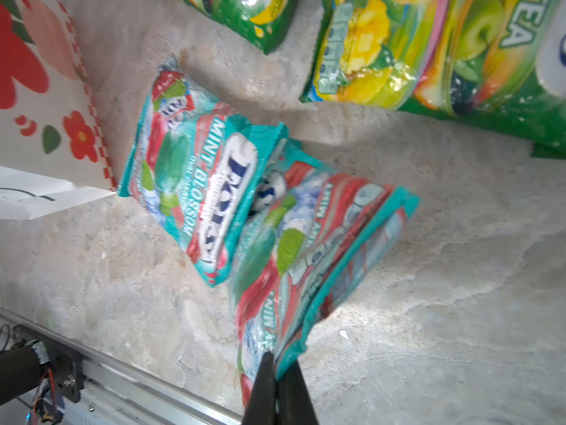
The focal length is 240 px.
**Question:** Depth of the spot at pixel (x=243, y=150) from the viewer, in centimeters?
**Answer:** 15.4 cm

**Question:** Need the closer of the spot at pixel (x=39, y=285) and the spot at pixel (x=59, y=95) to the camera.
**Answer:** The spot at pixel (x=59, y=95)

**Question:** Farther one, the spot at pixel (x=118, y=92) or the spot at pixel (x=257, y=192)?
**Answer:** The spot at pixel (x=118, y=92)

